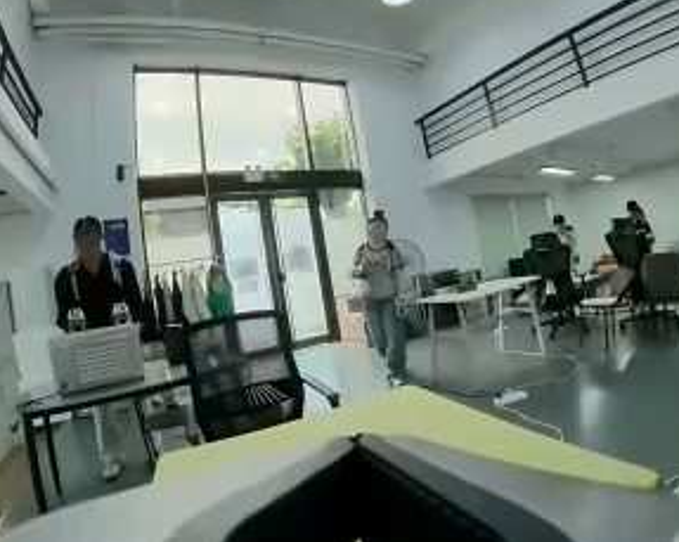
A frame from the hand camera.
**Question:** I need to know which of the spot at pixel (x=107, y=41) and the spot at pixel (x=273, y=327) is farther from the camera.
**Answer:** The spot at pixel (x=107, y=41).

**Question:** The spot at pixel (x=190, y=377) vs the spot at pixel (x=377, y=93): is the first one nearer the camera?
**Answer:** Yes.

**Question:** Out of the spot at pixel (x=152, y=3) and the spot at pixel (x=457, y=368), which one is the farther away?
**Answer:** The spot at pixel (x=152, y=3).

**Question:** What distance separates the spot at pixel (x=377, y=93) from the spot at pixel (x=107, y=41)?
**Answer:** 4.22 m.

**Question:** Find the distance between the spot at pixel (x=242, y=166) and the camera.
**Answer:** 4.82 m.

